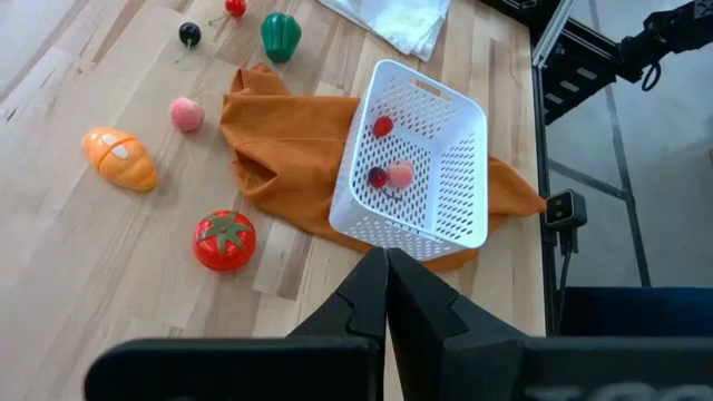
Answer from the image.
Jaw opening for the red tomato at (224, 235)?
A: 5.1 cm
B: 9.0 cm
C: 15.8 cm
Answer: A: 5.1 cm
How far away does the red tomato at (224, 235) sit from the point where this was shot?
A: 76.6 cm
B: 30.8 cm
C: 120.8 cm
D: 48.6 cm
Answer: B: 30.8 cm
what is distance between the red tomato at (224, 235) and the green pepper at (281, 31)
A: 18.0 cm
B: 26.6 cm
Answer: B: 26.6 cm
